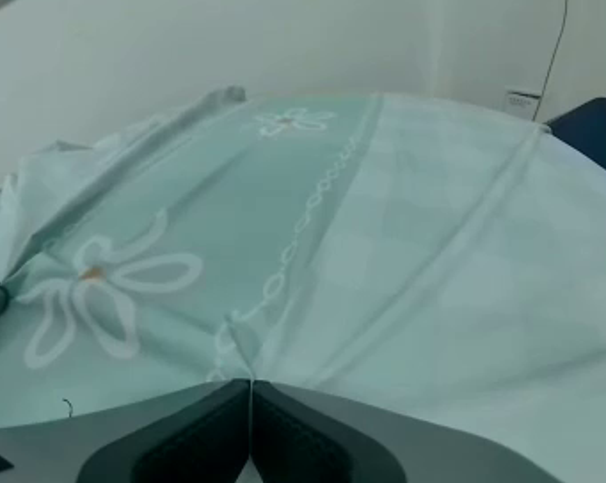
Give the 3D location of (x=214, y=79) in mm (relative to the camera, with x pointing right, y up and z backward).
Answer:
(-296, 578, -828)

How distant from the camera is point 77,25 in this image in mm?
558

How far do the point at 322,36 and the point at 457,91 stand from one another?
614 millimetres

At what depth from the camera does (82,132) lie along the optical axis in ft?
2.53

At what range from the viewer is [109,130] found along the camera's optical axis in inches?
31.65

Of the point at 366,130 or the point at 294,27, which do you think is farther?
the point at 294,27

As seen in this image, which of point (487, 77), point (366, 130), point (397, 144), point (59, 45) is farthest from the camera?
point (487, 77)

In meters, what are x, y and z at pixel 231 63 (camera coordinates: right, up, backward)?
(-0.228, 0.625, -0.812)

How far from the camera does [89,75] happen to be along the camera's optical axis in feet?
2.20

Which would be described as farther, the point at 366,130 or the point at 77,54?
the point at 77,54

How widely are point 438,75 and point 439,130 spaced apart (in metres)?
0.92

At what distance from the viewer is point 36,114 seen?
2.165 feet

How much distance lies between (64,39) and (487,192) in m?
1.20

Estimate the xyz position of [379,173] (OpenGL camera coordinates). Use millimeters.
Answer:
(75, 66, -256)

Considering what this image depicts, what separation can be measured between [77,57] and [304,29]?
31.48 inches

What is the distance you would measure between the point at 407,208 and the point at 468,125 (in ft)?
0.92

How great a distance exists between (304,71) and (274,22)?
0.673 feet

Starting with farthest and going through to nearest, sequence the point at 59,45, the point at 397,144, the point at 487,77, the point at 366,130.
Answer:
the point at 487,77 > the point at 59,45 > the point at 366,130 > the point at 397,144

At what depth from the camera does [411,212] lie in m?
0.21

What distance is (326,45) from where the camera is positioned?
85.4cm

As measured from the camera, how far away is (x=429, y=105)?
460mm

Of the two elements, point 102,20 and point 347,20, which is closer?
point 102,20

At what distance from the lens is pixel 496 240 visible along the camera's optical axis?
17.5 centimetres
